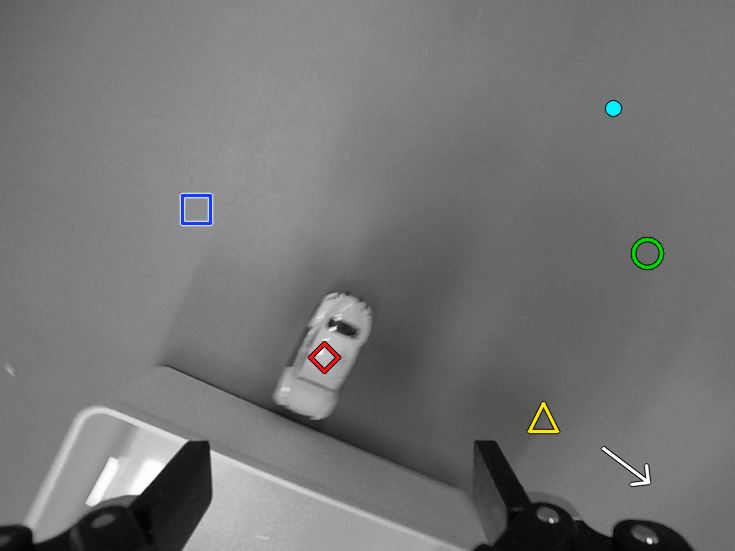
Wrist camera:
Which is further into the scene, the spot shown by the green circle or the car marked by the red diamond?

The spot shown by the green circle

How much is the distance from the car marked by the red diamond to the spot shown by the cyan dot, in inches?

Approximately 12.3 in

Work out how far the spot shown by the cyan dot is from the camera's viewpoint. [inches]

Approximately 14.4 in

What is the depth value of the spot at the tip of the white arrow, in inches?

Approximately 17.0 in

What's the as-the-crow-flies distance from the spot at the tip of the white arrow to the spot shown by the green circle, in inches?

Approximately 9.0 in

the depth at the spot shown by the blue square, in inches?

Approximately 13.6 in

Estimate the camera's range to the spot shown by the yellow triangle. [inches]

Approximately 16.0 in

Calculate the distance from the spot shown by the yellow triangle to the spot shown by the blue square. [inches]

Approximately 13.8 in

